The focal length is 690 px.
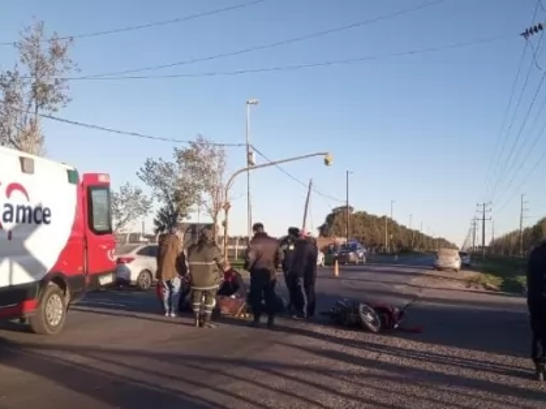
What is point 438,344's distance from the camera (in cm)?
1085

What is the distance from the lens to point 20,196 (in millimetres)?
10212

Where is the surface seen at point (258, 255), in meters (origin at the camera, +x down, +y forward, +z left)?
(0.94, 12.68, 0.26)

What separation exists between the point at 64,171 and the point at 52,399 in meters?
5.52

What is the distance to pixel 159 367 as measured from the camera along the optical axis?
8.65 m

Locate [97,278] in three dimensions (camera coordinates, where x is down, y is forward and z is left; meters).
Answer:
(1.35, 12.80, 3.21)

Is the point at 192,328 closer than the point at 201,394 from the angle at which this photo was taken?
No

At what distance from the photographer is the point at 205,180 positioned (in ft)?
135

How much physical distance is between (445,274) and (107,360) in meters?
32.9

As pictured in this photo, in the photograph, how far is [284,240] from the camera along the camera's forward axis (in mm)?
14495

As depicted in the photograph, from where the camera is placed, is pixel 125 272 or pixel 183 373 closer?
pixel 183 373

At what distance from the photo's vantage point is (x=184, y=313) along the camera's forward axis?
14.3 meters

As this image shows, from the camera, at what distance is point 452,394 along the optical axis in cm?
736

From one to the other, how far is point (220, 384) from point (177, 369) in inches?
41.1

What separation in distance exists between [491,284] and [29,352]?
27.7 metres

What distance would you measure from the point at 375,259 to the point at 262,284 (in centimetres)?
6050

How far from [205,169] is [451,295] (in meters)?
21.6

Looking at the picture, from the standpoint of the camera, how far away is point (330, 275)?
32851 millimetres

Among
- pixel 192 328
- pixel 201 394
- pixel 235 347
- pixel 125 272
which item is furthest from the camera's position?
pixel 125 272

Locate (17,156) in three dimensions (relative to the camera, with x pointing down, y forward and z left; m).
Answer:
(-0.70, 10.36, 3.75)

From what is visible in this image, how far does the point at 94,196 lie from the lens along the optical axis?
41.9 ft

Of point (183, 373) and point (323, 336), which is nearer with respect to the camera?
point (183, 373)

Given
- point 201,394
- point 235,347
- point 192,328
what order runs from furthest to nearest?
point 192,328
point 235,347
point 201,394
